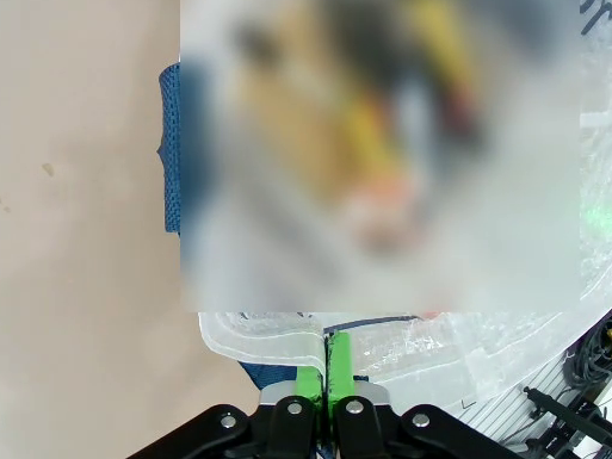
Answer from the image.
Q1. What's the depth of the spot at pixel (357, 457) in this frame?
A. 8.1 cm
B. 4.1 cm
C. 5.7 cm
D. 11.4 cm
A1. A

Q2. Estimate the camera's range to the spot at pixel (30, 428).
A. 35.4 cm
B. 51.8 cm
C. 75.7 cm
D. 110.8 cm
A2. A

Q3. How far does the camera sit from the spot at pixel (93, 188)?
A. 79.2 cm
B. 33.8 cm
C. 51.7 cm
A3. B

Q4. Of the spot at pixel (48, 214) and the spot at pixel (575, 453), which lies nearer to the camera?
A. the spot at pixel (575, 453)
B. the spot at pixel (48, 214)
A4. B

